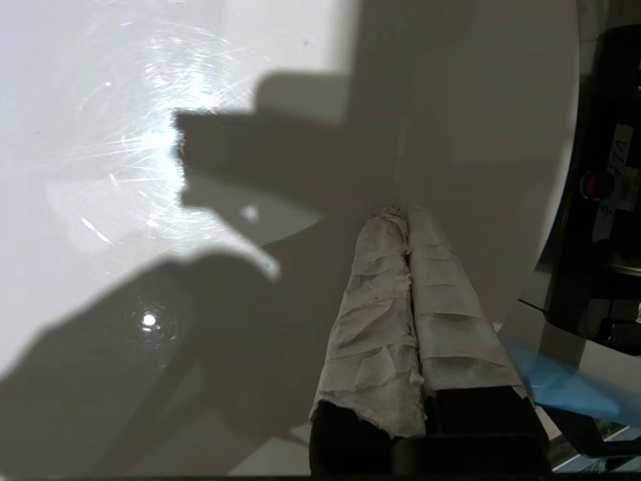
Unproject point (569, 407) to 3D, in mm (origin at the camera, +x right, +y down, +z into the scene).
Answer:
(264, 178, 433)

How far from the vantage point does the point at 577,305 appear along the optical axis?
40.5cm

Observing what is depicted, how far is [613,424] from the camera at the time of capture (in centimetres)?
44.7

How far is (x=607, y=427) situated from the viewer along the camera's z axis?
0.45 meters

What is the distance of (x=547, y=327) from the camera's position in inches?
15.89

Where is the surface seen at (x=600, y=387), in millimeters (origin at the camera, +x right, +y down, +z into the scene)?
(291, 153, 422)

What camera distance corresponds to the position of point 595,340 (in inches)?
16.85

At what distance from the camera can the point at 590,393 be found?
424 millimetres

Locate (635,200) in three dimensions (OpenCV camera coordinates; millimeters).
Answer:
(308, -40, 396)

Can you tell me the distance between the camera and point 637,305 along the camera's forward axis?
453 millimetres

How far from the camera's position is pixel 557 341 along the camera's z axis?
16.03 inches

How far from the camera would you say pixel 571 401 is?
42.8 centimetres
